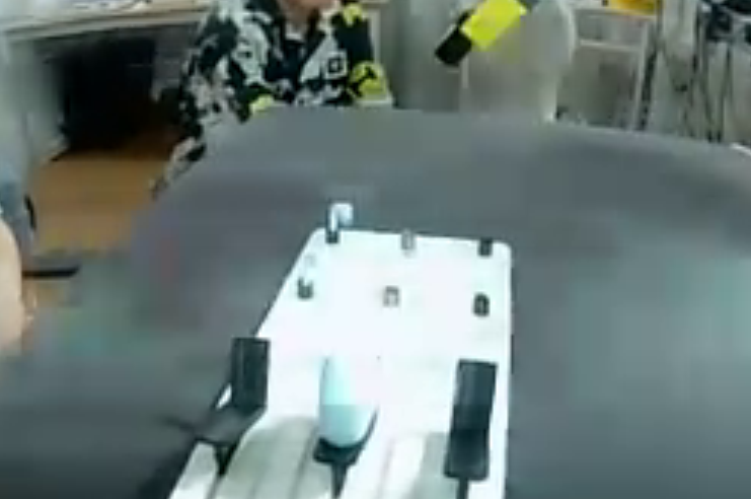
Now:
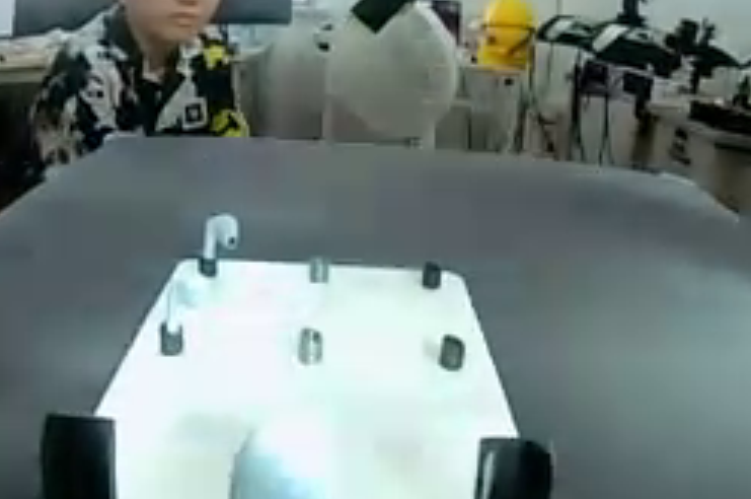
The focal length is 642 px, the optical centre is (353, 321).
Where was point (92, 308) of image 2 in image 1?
[251, 264]
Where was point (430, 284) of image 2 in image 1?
[484, 253]
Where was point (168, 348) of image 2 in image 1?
[303, 295]
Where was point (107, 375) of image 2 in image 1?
[263, 311]
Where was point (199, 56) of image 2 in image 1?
[337, 15]
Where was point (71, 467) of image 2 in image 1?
[245, 374]
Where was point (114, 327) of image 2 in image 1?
[267, 274]
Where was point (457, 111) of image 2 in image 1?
[588, 55]
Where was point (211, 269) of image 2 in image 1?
[334, 237]
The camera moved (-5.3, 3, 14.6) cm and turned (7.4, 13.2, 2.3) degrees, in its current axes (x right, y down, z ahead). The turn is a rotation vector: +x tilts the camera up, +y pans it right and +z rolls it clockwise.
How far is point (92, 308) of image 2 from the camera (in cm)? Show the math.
Match in image 1: (251, 264)
Lens distortion: too large to triangulate
Depth by eye ~ 31.1 cm
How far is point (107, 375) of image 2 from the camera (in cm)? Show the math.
Match in image 1: (263, 311)
Lens distortion: too large to triangulate
Depth by eye ~ 26.1 cm
